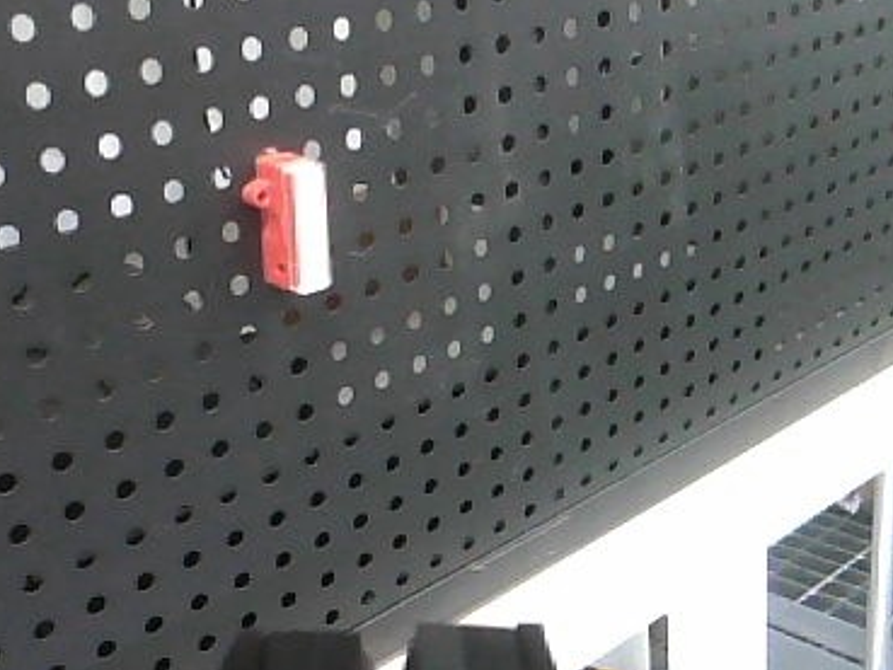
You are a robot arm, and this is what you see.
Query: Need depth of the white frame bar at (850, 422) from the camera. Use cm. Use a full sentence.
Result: The estimated depth of the white frame bar at (850, 422) from the camera is 56cm.
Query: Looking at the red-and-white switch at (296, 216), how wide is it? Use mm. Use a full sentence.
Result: The width across the red-and-white switch at (296, 216) works out to 19mm.
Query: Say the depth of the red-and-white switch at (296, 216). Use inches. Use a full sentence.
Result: Along the camera's viewing axis, the red-and-white switch at (296, 216) is 13in out.
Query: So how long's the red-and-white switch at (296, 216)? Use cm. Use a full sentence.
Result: The object referred to as the red-and-white switch at (296, 216) is roughly 4cm long.
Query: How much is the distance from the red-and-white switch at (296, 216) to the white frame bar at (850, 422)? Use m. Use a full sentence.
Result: The distance of the red-and-white switch at (296, 216) from the white frame bar at (850, 422) is about 0.34m.
